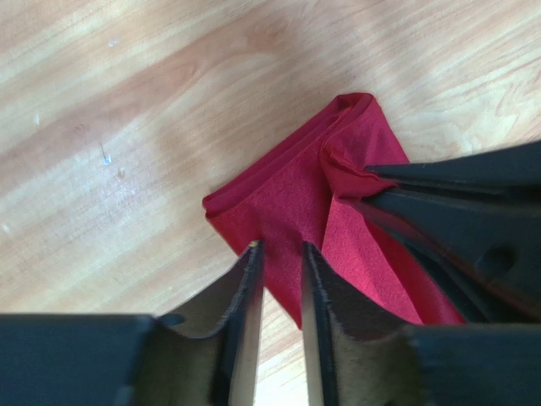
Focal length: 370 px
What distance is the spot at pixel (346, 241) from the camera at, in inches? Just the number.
6.6

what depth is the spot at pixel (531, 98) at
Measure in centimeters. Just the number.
18.8

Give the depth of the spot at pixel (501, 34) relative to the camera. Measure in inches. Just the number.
6.9

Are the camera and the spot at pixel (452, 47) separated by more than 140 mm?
Yep.

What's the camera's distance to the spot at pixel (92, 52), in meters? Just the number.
0.140

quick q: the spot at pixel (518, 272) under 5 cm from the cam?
Nope.

